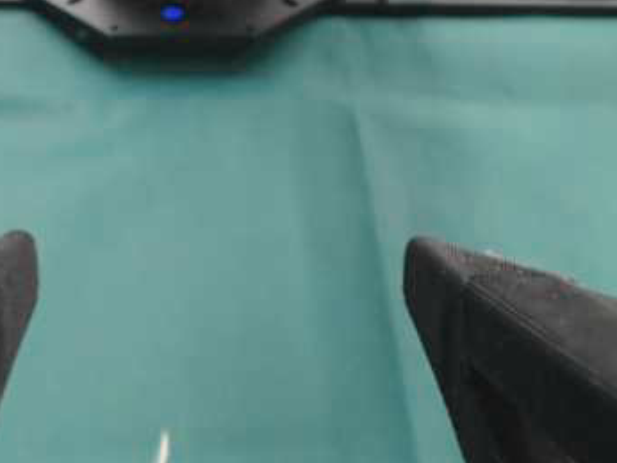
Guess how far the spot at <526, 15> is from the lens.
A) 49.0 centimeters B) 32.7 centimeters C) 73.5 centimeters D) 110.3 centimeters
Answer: C)
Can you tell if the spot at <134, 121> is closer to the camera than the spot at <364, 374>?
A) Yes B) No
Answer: B)
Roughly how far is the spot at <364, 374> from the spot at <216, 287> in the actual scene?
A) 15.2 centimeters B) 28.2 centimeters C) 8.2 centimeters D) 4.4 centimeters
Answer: C)
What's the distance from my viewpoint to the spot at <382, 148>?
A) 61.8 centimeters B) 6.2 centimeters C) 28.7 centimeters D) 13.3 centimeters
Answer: A)
